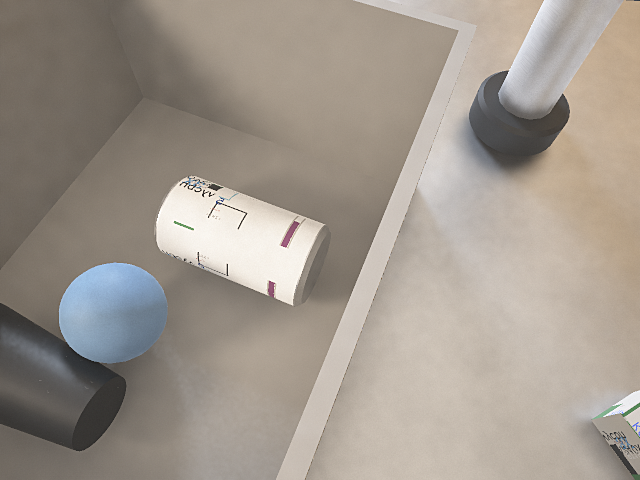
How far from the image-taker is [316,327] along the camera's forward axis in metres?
0.357

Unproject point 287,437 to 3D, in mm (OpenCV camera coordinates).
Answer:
(-23, 138, 319)

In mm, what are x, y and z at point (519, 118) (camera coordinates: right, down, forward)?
(186, -114, 425)

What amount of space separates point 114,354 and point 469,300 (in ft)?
0.881

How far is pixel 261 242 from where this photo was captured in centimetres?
31.9

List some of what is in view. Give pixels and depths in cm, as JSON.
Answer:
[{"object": "can", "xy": [242, 239], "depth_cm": 32.1}]

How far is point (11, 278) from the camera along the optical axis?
369mm

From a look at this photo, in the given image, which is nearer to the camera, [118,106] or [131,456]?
[131,456]

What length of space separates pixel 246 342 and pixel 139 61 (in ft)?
0.909

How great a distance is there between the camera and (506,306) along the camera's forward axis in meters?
0.374

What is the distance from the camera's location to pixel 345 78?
342 mm

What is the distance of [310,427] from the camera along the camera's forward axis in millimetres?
167

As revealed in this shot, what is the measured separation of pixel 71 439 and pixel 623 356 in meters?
0.395

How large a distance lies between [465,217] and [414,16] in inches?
7.55

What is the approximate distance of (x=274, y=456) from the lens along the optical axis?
31.3cm

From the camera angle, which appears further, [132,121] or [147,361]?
[132,121]

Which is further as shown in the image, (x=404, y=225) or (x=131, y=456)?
(x=404, y=225)

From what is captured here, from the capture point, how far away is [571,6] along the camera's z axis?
33.2cm
